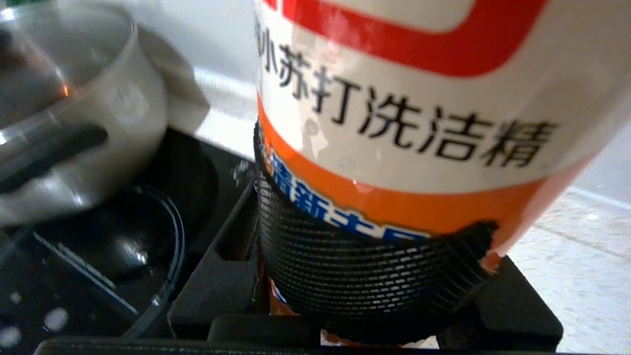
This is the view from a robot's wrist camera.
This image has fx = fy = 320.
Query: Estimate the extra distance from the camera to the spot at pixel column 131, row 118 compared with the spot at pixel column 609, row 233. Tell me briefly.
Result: 4.5 centimeters behind.
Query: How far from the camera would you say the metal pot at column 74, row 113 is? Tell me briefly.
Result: About 25.9 centimeters.
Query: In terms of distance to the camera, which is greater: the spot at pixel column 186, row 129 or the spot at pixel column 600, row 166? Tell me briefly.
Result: It would be the spot at pixel column 186, row 129.
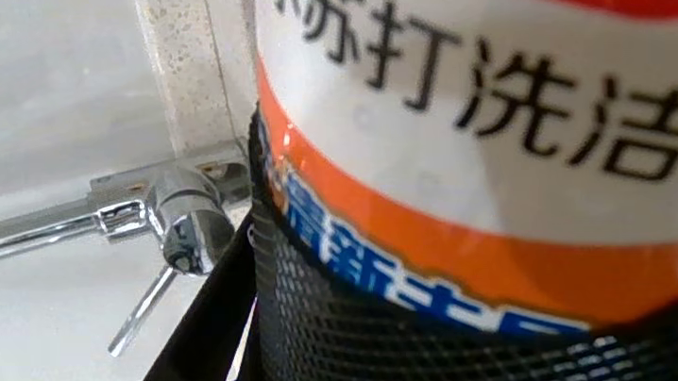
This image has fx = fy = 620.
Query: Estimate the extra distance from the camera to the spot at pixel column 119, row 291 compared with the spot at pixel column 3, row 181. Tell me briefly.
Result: 6.6 centimeters behind.
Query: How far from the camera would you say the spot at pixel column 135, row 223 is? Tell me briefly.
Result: About 40.5 centimeters.
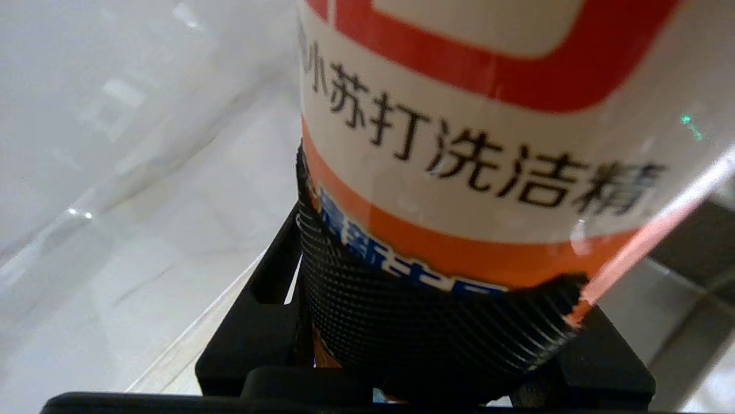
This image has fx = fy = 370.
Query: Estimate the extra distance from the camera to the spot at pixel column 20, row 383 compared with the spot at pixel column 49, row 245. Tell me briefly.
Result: 5.9 centimeters behind.
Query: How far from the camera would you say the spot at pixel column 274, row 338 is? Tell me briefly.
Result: About 7.9 centimeters.
